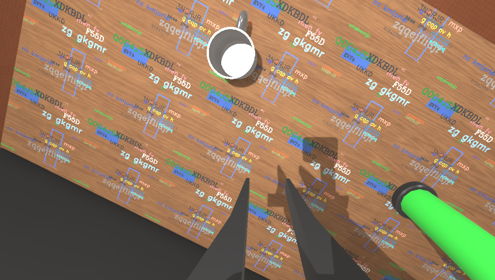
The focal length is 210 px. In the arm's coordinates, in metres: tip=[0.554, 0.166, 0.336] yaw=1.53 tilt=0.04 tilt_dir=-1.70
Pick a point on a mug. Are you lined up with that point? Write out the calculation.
Mug: pixel (232, 51)
Spot straight below the gripper: (265, 119)
Gap right in the image ≈ -0.072 m
Gap up in the image ≈ 0.144 m
Image right, in the arm's axes = (cos(yaw), sin(yaw)) = (cos(1.53), sin(1.53)) = (0.041, 0.999)
Image up, in the arm's axes = (-sin(yaw), cos(yaw)) = (-0.999, 0.041)
Move = gap right · image right + gap up · image up = -0.072 · (0.041, 0.999) + 0.144 · (-0.999, 0.041) = (-0.147, -0.066) m
Target = tip + move = (0.554, 0.166) + (-0.147, -0.066) = (0.407, 0.100) m
Distance to move = √((-0.147)² + (-0.066)²) = 0.161 m
Lined up (within 0.02 m)? 0.161 ≥ 0.02, so no
